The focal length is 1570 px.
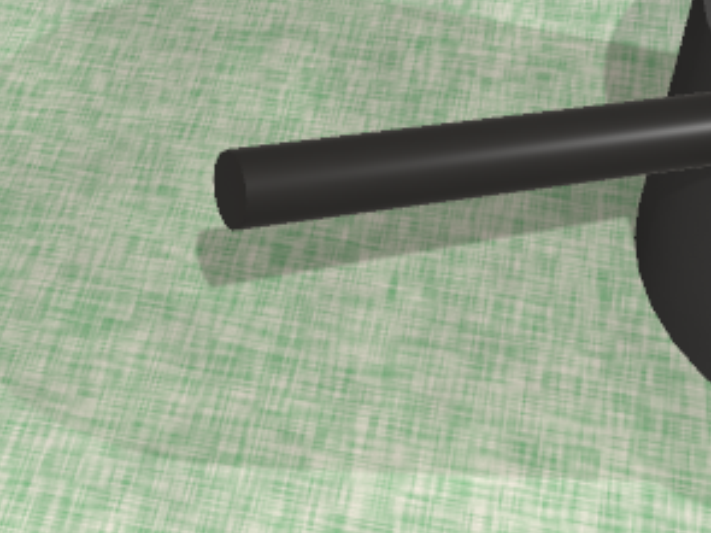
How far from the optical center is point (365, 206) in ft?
1.417

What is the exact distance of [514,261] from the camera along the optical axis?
59.5cm

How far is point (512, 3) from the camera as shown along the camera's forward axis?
2.288 feet

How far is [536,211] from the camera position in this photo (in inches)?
24.16

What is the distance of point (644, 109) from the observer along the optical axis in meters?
0.471
